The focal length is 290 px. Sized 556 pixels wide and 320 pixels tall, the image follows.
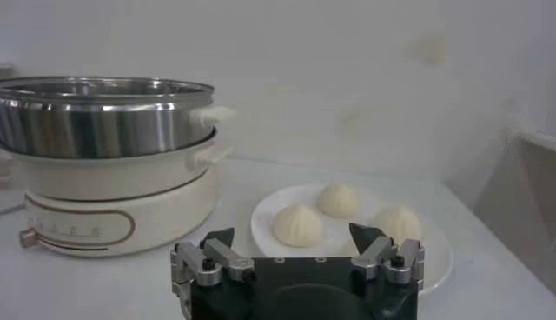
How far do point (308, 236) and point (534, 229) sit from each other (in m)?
0.703

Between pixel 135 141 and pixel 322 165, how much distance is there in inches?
21.31

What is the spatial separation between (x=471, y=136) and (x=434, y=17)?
0.305m

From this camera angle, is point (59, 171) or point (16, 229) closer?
point (59, 171)

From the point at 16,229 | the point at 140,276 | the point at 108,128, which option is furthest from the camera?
the point at 16,229

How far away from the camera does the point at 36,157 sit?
12.81 inches

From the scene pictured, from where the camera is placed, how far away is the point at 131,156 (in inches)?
13.70

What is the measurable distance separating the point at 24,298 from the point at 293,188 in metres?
0.425

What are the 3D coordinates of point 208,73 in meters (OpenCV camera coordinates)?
(-0.192, -0.247, 0.770)

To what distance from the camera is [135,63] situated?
786 mm

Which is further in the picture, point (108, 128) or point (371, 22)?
point (371, 22)

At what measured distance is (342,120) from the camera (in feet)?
2.490

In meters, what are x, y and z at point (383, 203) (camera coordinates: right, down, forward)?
(0.211, 0.077, 0.584)

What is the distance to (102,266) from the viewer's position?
0.386 m

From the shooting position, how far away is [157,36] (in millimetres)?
759

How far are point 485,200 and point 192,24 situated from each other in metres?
0.909

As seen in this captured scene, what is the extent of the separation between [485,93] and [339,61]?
0.361 meters

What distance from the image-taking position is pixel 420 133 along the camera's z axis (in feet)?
2.422

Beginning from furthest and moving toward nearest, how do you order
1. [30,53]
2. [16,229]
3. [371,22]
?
[30,53], [371,22], [16,229]

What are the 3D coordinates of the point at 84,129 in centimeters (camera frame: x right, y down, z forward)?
(-21.9, -4.0, 31.8)

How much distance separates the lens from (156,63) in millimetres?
779

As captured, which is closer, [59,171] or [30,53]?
[59,171]

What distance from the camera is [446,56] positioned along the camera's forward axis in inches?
26.64
